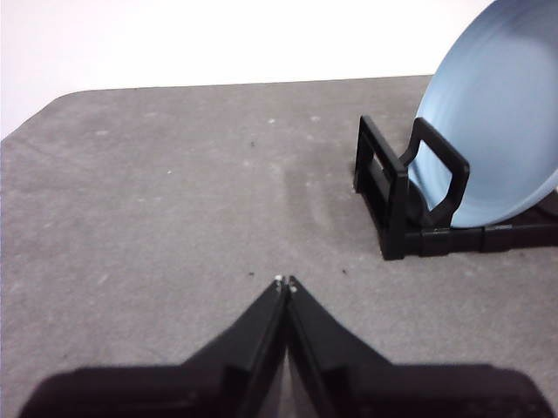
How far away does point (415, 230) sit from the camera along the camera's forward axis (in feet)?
1.047

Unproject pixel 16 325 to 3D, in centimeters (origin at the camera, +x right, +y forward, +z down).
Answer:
(-18.6, 27.4, 8.0)

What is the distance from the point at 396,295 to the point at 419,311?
20 mm

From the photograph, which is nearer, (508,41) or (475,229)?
(475,229)

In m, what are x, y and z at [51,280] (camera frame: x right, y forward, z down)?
(-0.183, 0.310, 0.056)

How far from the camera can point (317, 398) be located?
0.255 ft

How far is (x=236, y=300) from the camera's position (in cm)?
28.8

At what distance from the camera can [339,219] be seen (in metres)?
0.369

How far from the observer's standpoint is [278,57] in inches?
28.76

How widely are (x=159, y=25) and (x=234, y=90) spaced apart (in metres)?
0.165

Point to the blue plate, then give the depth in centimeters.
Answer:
(497, 114), 34.4 centimeters

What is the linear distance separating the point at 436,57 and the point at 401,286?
0.611m

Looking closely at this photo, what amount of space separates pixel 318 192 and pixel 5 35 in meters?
0.635

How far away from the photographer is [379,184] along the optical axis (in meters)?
0.345

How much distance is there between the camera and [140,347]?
25.6 centimetres

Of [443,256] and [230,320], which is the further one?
[443,256]

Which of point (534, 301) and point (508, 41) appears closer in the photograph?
point (534, 301)

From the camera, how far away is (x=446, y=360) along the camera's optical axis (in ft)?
0.800
